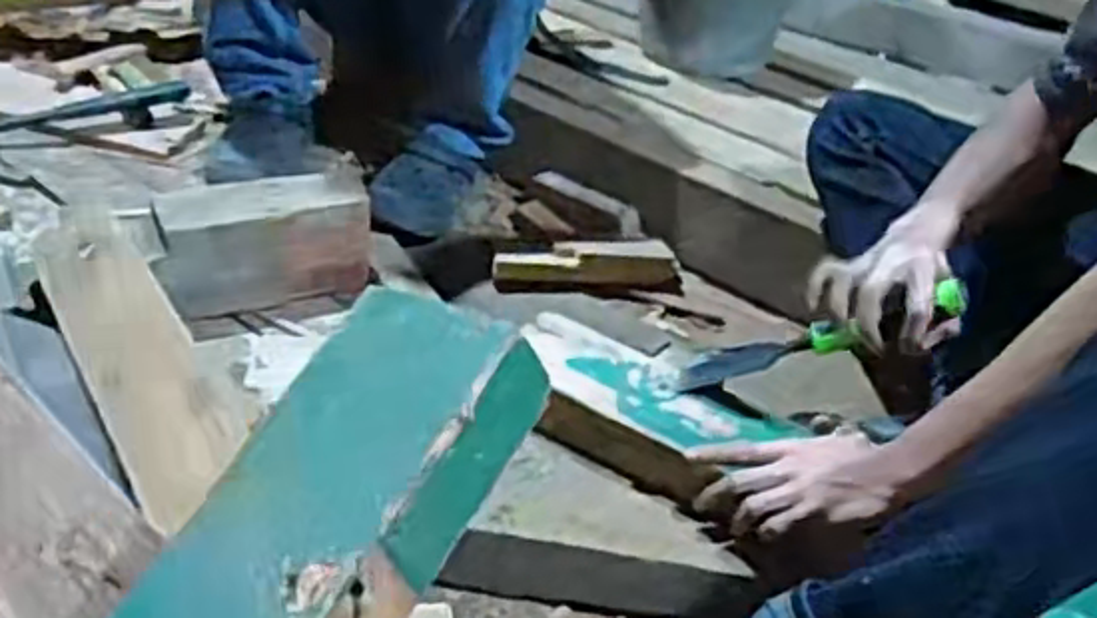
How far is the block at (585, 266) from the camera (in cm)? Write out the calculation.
Edges: (493, 263), (679, 266)
Real span ~ 22.8 cm
Span in the image = sqrt((679 - 493)**2 + (266 - 263)**2) = 186 px
Focal length ~ 1130 px
Distance = focal length * real span / span in the image = 1130 * 22.8 / 186 = 138.5 cm
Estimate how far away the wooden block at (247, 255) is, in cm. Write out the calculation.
Edges: (152, 265), (369, 239)
Real span ~ 24.8 cm
Span in the image = sqrt((369 - 152)**2 + (265 - 239)**2) = 219 px
Distance = focal length * real span / span in the image = 1130 * 24.8 / 219 = 128.0 cm
